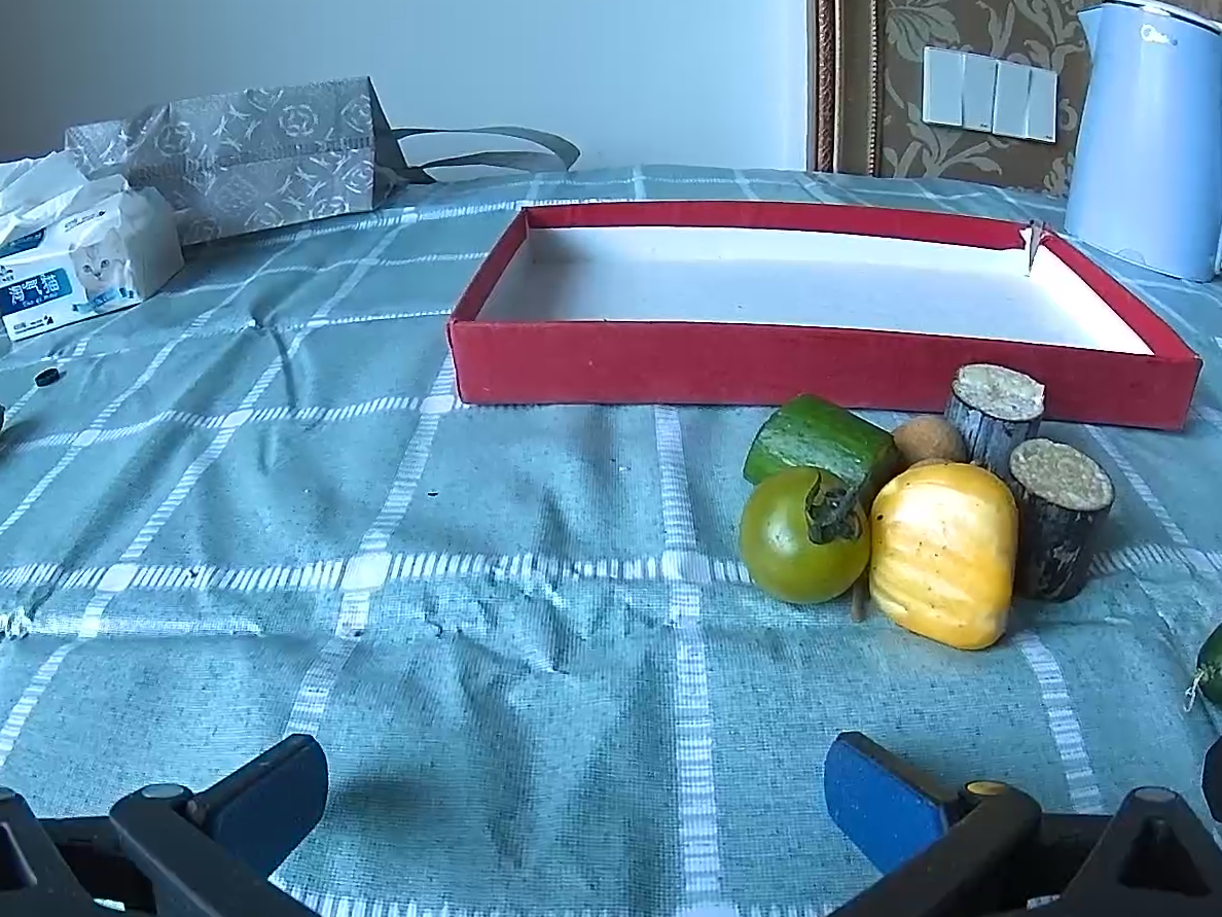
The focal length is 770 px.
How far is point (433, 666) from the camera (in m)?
0.183
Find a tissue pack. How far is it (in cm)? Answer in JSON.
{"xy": [110, 254], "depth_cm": 43.3}
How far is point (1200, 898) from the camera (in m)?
0.055
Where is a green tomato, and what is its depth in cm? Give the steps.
Position in the image: (801, 570)
Opposite edges: (765, 479), (835, 597)
Apparent size = √((835 − 765)² + (597 − 479)²) = 137 px
True size ≈ 3.4 cm
Distance = focal length × true size ÷ apparent size = 770 × 3.4 ÷ 137 = 19.1 cm
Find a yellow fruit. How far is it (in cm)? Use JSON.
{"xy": [944, 524], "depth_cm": 16.9}
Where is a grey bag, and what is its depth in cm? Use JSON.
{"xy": [247, 162], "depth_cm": 52.5}
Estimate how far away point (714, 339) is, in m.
0.256
